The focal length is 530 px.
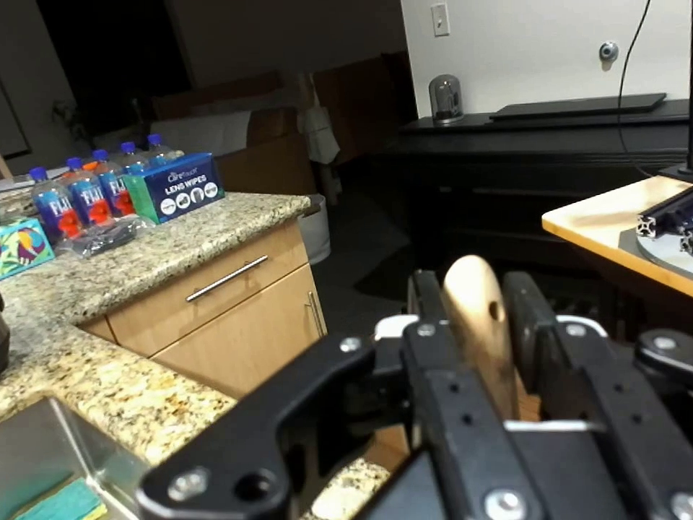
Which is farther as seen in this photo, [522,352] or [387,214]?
[387,214]

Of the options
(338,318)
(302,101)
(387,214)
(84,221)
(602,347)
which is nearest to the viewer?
(602,347)

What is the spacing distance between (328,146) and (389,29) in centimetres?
97.8

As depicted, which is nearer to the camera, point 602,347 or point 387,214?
point 602,347

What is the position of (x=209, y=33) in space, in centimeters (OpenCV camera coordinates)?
(-124.0, -206.4, 491.6)

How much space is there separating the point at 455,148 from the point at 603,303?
0.683m

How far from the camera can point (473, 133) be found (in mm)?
1841

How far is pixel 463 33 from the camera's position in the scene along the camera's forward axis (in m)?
1.947

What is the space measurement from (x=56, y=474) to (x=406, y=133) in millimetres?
1672

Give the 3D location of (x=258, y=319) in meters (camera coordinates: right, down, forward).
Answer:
(-0.193, 0.131, 1.174)

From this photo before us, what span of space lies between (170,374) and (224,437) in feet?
1.848

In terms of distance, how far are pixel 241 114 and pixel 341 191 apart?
0.989m

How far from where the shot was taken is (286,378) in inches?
4.43

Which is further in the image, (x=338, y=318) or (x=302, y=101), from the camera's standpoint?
(x=302, y=101)

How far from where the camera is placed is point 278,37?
14.540 ft

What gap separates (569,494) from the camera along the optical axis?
0.084 metres

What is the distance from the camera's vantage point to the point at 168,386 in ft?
1.958

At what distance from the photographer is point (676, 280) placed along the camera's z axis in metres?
0.554

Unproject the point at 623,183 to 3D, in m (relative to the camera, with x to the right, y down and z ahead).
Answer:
(0.768, -0.212, 1.426)

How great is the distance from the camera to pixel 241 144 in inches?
128.52

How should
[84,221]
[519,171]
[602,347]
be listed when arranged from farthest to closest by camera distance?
[519,171]
[84,221]
[602,347]

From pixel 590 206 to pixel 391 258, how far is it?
1.996 metres

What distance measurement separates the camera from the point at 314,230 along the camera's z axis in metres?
2.852
